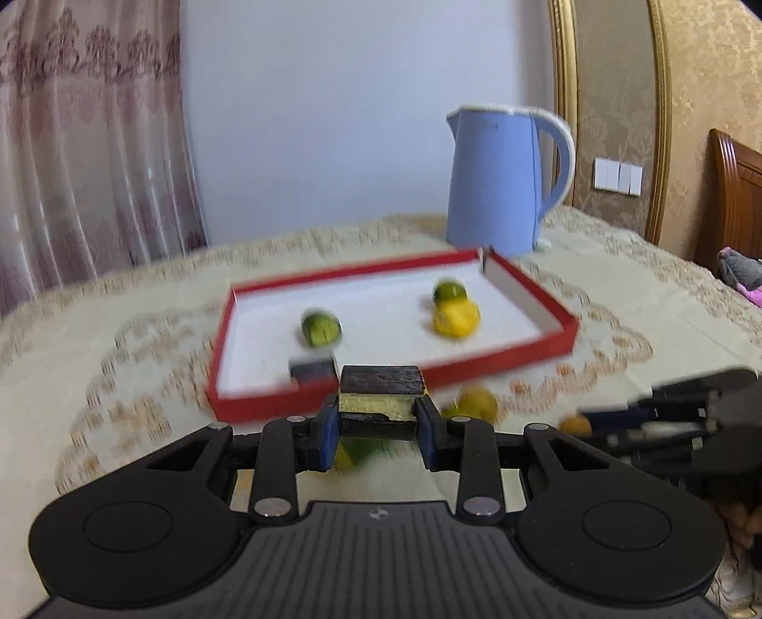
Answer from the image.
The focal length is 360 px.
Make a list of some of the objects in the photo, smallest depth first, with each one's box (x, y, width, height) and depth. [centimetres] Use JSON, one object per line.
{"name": "yellow fruit", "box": [558, 415, 34, 22], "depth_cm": 20.5}
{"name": "yellow fruit", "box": [458, 385, 41, 40], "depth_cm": 23.2}
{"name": "green fruit", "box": [301, 310, 40, 38], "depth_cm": 31.8}
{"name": "yellow fruit", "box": [432, 298, 49, 41], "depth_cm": 32.8}
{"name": "green fruit", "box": [433, 280, 34, 28], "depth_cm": 36.5}
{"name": "white tray with red rim", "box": [207, 250, 371, 173], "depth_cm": 38.6}
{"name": "blue pitcher", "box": [447, 106, 128, 150], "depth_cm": 49.3}
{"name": "white light switch", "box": [618, 163, 15, 31], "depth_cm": 80.8}
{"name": "white light switch", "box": [629, 165, 14, 31], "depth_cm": 81.5}
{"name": "white light switch", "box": [606, 160, 14, 32], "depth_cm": 82.3}
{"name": "white light switch", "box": [593, 158, 15, 32], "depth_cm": 82.4}

